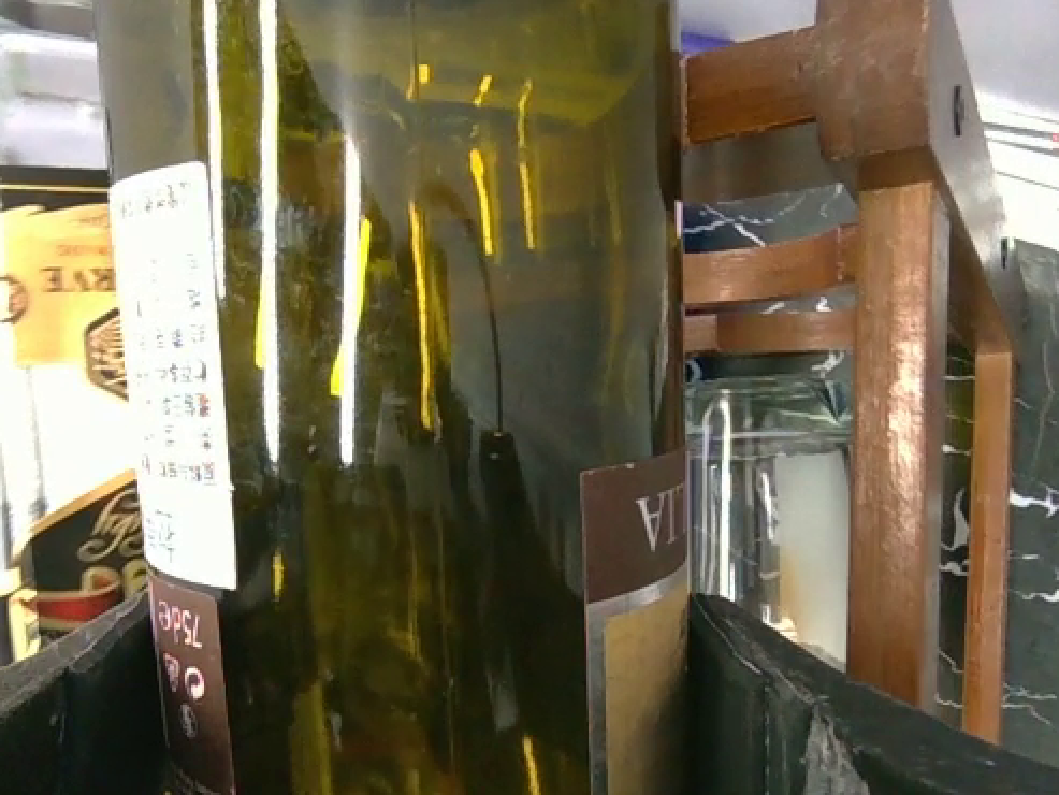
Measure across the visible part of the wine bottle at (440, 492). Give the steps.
Physical size ≈ 6.6 cm
Edge pixels: (143, 499), (684, 487)
Size in the image = √((684 - 143)² + (499 - 487)²) = 541 px
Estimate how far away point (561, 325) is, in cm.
10.3
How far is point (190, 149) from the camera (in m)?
0.098
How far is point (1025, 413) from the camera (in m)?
0.354
